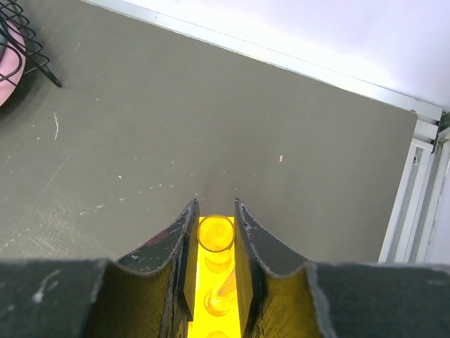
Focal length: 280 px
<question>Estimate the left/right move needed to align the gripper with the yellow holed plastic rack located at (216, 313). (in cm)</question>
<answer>left 0.3 centimeters</answer>
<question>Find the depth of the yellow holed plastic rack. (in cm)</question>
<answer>21.1 centimeters</answer>
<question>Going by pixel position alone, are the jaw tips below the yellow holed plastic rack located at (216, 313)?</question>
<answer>no</answer>
